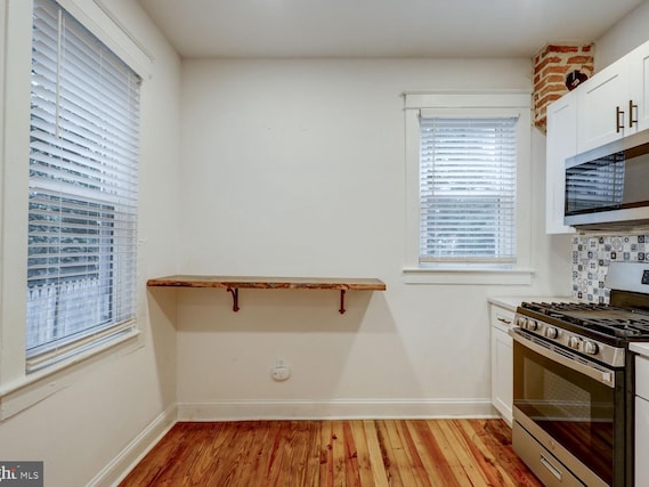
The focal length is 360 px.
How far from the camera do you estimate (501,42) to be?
2.42 m

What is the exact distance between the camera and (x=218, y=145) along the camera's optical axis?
2670 millimetres

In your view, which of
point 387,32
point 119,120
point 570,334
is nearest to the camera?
point 570,334

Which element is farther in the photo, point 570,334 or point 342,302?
point 342,302

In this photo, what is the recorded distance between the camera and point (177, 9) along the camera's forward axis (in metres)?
2.14

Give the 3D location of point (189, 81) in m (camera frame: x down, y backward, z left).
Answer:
(-1.20, -2.67, 0.99)

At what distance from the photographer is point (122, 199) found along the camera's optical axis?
199cm

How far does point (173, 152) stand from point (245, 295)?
3.77 ft

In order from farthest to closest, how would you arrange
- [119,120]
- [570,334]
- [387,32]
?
1. [387,32]
2. [119,120]
3. [570,334]

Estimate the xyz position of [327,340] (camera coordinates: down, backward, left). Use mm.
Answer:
(712, -2637, -26)

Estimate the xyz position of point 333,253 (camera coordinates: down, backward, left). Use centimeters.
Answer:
(8, -265, -7)

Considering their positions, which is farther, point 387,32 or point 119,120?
point 387,32

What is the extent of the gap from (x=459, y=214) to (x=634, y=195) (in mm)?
1081

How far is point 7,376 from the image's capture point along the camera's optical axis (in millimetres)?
1259

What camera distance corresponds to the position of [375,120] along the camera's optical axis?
8.67 ft

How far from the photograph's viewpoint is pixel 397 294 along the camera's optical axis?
2639 millimetres

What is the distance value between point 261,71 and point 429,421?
2820mm

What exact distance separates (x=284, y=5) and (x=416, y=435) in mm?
2801

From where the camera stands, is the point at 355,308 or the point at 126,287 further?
the point at 355,308

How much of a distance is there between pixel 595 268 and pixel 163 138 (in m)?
3.01

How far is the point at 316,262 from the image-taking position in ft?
8.69

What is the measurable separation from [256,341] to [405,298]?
1143 mm

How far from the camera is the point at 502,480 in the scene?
1908mm
